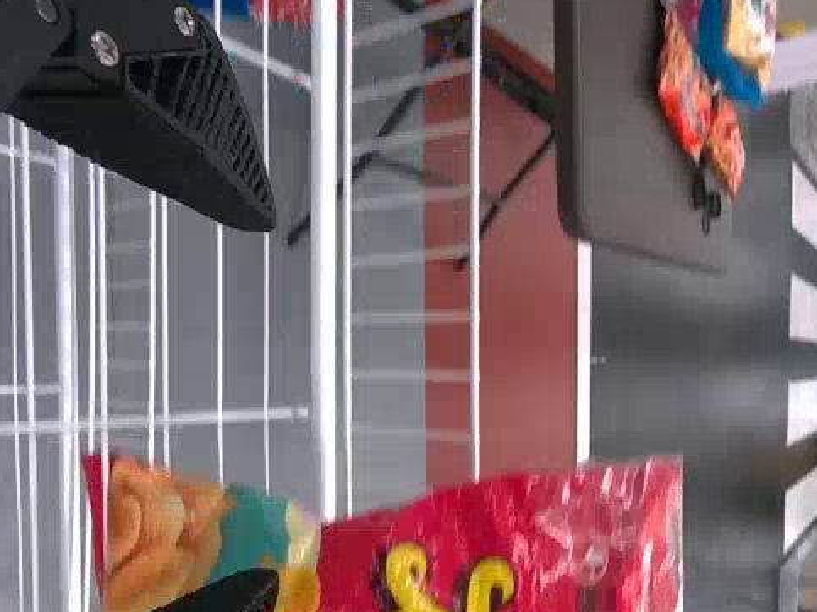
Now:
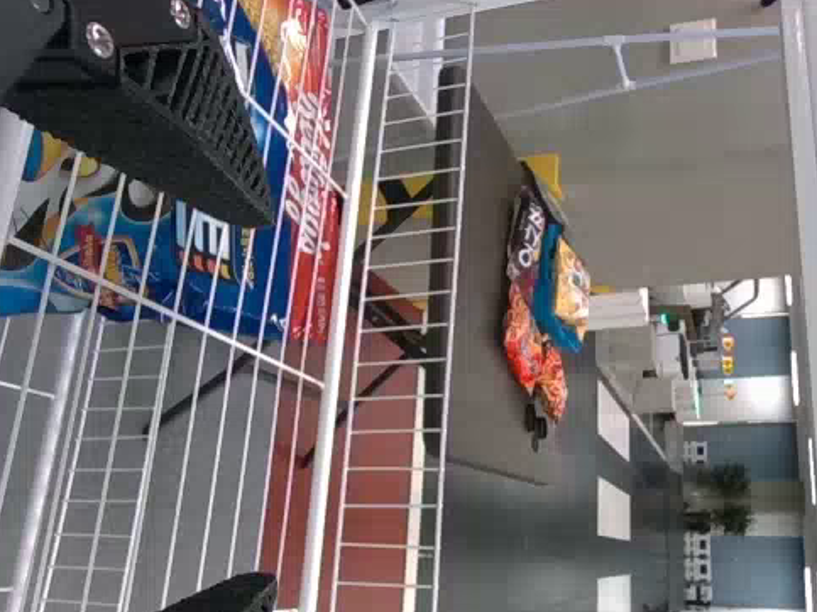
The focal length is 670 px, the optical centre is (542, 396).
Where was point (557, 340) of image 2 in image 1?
[732, 91]
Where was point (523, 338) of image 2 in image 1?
[685, 87]
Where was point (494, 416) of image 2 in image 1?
[650, 189]
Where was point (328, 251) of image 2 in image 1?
out of view
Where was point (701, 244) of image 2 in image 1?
out of view
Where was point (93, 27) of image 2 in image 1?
on the gripper
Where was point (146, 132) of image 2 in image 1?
on the gripper
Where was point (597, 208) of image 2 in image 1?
out of view
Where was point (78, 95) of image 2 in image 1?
on the gripper
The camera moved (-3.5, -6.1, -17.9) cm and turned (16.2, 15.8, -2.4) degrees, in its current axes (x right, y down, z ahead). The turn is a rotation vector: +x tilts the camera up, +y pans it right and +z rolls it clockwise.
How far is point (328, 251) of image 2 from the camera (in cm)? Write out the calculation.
Match in image 1: out of view, so can't triangulate
Depth ≈ 52.9 cm
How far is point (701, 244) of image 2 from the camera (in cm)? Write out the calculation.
Match in image 1: out of view, so can't triangulate
Depth ≈ 205.4 cm
